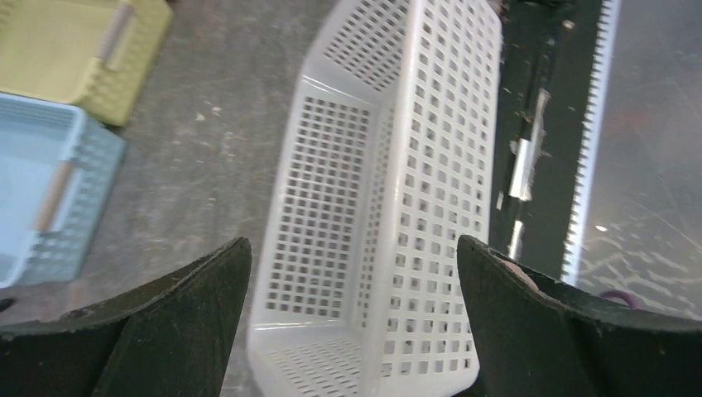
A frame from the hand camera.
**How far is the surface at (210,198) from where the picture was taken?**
roughly 17.6 in

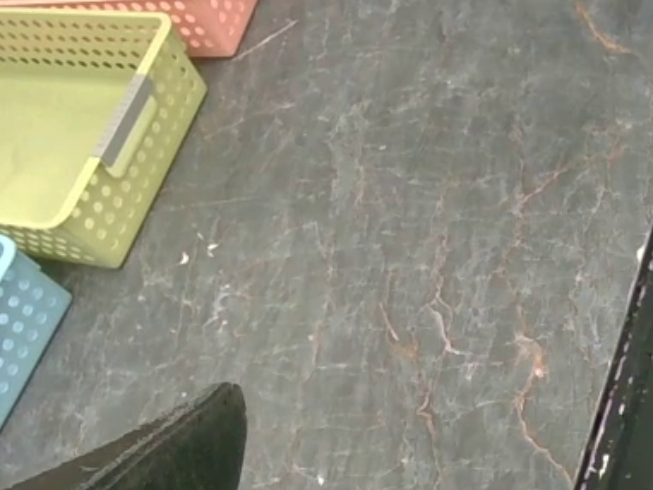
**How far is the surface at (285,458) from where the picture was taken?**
roughly 20.0 in

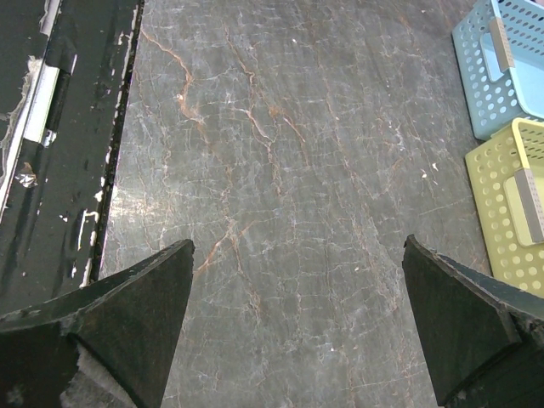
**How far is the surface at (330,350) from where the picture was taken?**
roughly 12.6 in

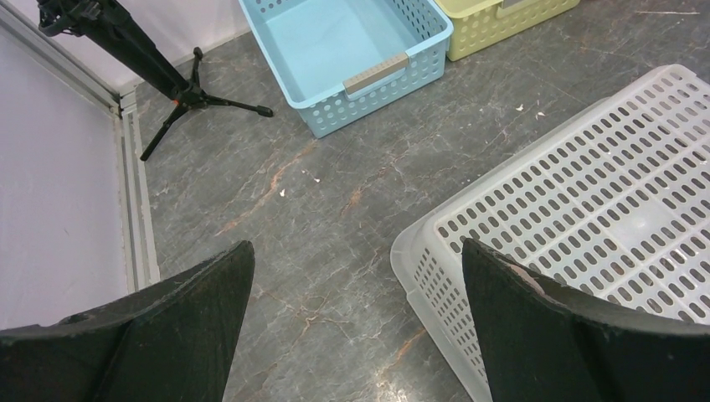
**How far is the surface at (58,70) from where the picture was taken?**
roughly 21.6 in

